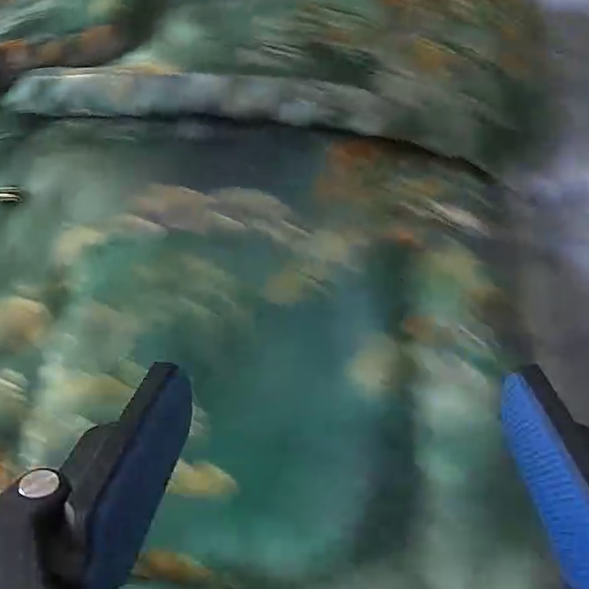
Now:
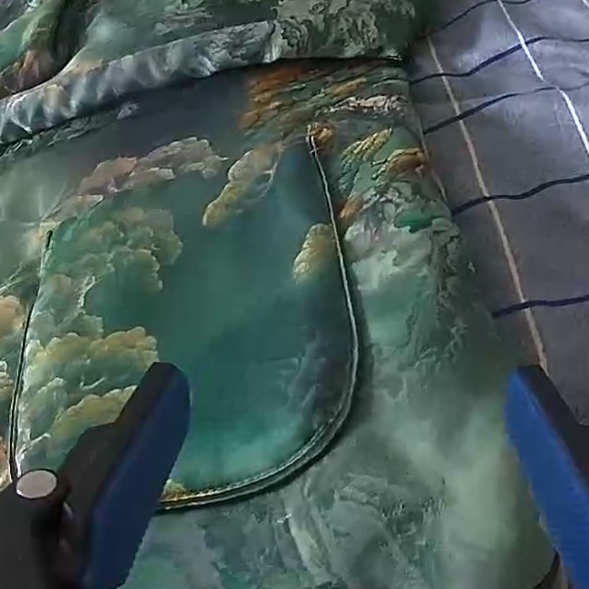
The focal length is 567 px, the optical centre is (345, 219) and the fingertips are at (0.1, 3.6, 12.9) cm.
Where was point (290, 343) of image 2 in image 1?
[338, 450]
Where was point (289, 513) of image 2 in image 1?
out of view
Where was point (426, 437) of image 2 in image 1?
[462, 579]
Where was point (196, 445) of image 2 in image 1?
[223, 524]
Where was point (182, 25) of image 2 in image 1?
[272, 60]
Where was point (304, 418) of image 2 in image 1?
[342, 530]
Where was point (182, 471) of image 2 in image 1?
[204, 547]
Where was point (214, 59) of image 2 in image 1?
[304, 113]
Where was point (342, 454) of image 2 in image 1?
[381, 579]
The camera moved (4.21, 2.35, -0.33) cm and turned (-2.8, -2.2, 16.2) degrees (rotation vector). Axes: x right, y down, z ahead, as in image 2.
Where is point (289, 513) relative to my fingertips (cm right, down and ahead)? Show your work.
In image 1: out of view, so can't triangulate
Depth by eye ~ 13.4 cm
Right of the camera ~ -1.5 cm
Down from the camera ~ 7.7 cm
Offset = (right, down, depth) - fingertips = (-1.5, 7.7, 13.4) - (0.1, 3.6, 12.9) = (-1.6, 4.1, 0.5) cm
Between the fingers? no
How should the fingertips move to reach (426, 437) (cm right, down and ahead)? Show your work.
In image 1: (462, 579)
Lens distortion: too large to triangulate
Depth by eye ~ 13.8 cm
Right of the camera ~ 2.1 cm
Down from the camera ~ 5.6 cm
Offset = (right, down, depth) - fingertips = (2.1, 5.6, 13.8) - (0.1, 3.6, 12.9) = (2.0, 2.0, 0.9) cm
Between the fingers? no
